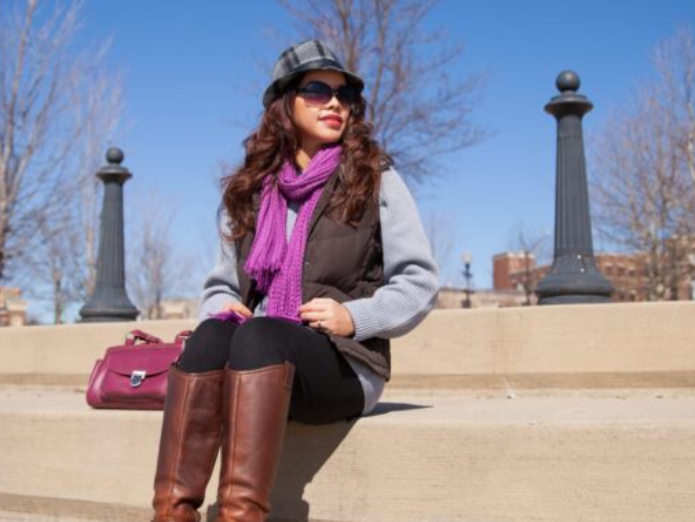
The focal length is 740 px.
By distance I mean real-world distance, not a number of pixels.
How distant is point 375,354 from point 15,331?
564 cm

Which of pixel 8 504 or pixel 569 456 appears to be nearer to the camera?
pixel 569 456

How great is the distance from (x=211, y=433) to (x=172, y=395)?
0.15 m

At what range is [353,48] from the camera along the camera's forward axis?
1261 cm

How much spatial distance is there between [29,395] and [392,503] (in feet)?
13.7

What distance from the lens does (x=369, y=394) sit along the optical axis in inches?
97.8

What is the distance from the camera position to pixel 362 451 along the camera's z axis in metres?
2.42

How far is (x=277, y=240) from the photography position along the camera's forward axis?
2.62 m

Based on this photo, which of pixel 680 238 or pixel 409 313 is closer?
pixel 409 313

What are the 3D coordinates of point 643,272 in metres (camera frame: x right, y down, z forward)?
(9.86, 0.36, 24.39)

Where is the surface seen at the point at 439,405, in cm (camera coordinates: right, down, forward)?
(43, 68, 349)

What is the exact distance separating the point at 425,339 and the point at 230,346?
2.98 metres

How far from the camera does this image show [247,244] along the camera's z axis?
2.76m

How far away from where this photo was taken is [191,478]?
6.97ft

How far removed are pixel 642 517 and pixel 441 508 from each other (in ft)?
1.92

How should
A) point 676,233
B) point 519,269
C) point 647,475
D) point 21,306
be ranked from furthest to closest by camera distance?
point 21,306 > point 519,269 > point 676,233 > point 647,475

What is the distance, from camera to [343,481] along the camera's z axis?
246cm

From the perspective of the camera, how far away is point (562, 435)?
213cm

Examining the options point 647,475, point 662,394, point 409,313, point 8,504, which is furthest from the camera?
point 662,394

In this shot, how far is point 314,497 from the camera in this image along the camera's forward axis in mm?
2511

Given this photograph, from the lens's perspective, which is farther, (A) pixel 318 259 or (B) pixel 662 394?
(B) pixel 662 394

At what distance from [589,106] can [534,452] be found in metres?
4.98

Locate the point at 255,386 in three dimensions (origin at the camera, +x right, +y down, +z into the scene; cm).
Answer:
(-25, 34, 208)
